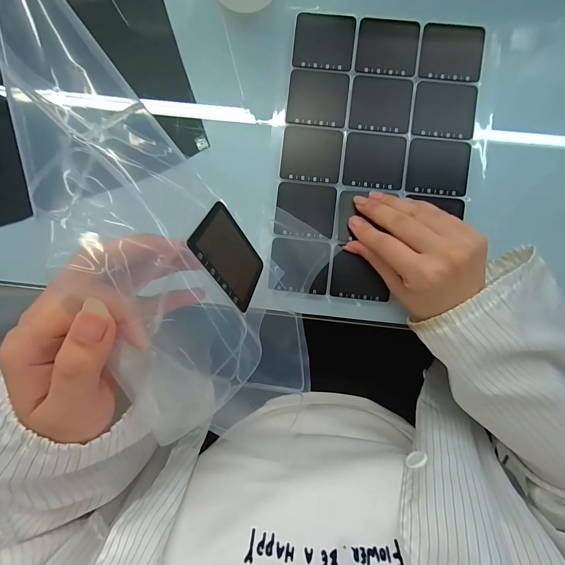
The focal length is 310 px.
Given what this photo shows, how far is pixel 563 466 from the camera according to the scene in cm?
23.4

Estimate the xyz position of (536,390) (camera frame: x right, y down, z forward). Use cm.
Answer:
(19.2, 8.1, 23.2)

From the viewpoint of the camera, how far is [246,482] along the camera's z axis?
0.736 ft

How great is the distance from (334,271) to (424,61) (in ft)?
0.69

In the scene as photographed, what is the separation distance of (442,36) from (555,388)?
12.49 inches

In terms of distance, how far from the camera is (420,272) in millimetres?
223

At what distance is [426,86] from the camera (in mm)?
286

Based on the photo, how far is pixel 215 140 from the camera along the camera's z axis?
29.9 centimetres

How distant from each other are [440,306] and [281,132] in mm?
208

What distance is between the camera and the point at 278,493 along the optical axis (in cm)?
21.9

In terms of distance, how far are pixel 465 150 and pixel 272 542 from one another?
34.7 cm

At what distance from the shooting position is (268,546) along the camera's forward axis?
0.19 metres

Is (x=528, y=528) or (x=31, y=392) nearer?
(x=31, y=392)

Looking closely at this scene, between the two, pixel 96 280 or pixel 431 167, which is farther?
pixel 431 167

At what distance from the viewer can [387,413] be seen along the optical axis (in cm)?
36.2

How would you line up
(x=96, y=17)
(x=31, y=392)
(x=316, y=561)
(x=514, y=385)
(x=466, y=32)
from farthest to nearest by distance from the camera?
(x=96, y=17), (x=466, y=32), (x=514, y=385), (x=316, y=561), (x=31, y=392)

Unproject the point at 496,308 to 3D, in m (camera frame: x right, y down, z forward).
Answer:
(0.164, 0.020, 0.236)

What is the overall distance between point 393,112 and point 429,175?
2.70 inches

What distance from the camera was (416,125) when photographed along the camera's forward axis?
0.29 m

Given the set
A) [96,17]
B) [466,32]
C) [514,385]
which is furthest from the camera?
[96,17]

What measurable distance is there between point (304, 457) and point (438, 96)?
1.129 ft

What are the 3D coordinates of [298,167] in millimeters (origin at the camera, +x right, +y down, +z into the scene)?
(15, -108, 291)
